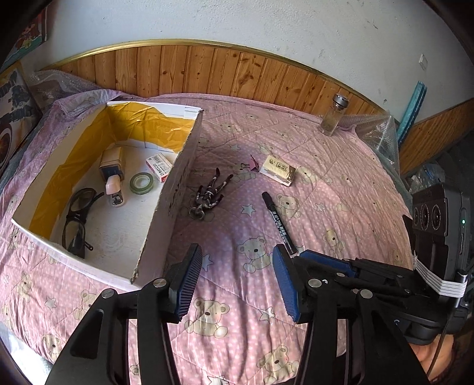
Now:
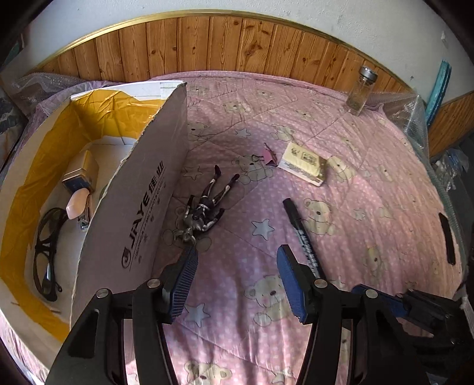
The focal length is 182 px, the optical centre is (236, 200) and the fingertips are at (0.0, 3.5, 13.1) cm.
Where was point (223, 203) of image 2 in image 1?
[222, 192]
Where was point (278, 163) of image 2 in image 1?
[260, 169]
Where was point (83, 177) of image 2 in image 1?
[119, 166]
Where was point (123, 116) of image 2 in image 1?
[150, 126]
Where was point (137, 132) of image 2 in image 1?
[159, 139]
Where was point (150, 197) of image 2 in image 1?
[178, 190]
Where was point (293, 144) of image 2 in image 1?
[271, 157]
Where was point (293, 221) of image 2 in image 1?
[269, 206]
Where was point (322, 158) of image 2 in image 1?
[292, 167]
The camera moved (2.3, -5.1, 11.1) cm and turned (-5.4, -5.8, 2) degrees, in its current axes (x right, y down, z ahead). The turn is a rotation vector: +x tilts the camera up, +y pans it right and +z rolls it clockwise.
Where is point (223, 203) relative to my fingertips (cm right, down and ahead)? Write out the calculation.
Match in image 1: (222, 192)
Lens distortion: small
Without the rotation = (222, 192) rotated by (5.4, 5.8, -2) degrees = (240, 175)
Parallax in y = 175 - 203 = -28 px
Pixels from centre = 175 - 200 = -25 px
Depth = (focal length · move down - pixels from centre · move ahead) / parallax = (182 · (-5.1) - (-25) · 11.1) / (-28) = (-928.2 - (-277.5)) / (-28) = -650.7 / (-28) = 23.2 cm
Right of the camera = (x - centre x) · depth / focal length = (223 - 236) · 23.2 / 182 = -1.7 cm
Down from the camera = (y - centre y) · depth / focal length = (203 - 200) · 23.2 / 182 = 0.4 cm
From the fingertips = (right, down, depth) - fingertips = (-1.7, 0.4, 23.2) - (0.0, 3.5, 13.1) = (-1.7, -3.1, 10.1) cm
Between the fingers? no
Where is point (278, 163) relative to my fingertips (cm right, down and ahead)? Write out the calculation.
Match in image 1: (260, 169)
Lens distortion: too large to triangulate
Estimated depth ≈ 29.1 cm
Right of the camera ≈ 6.9 cm
Down from the camera ≈ -6.2 cm
From the fingertips = (right, down, depth) - fingertips = (6.9, -6.2, 29.1) - (0.0, 3.5, 13.1) = (6.9, -9.7, 16.0) cm
Between the fingers? no
